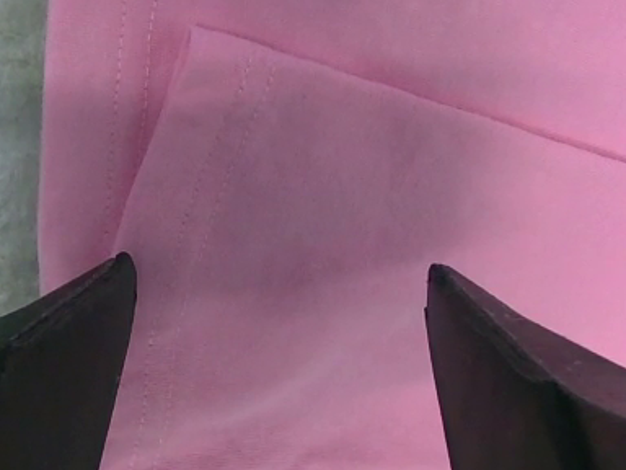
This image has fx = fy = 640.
Sideways distance, fingertips to the pink cloth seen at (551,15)? (Unit: cm) Tell me briefly. -> Should be 6.9 centimetres right.
How far must I push the gripper forward so the fingertips line up with the pink cloth? (Unit: cm) Tell me briefly. -> Roughly 6.1 centimetres ahead of the tips.
